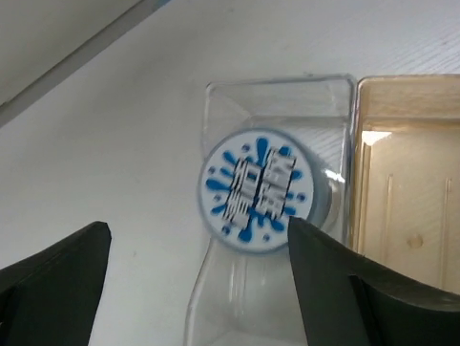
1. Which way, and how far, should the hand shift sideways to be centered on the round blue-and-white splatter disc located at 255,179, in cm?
right: 2.7 cm
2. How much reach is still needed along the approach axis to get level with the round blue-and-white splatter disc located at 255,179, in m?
0.037 m
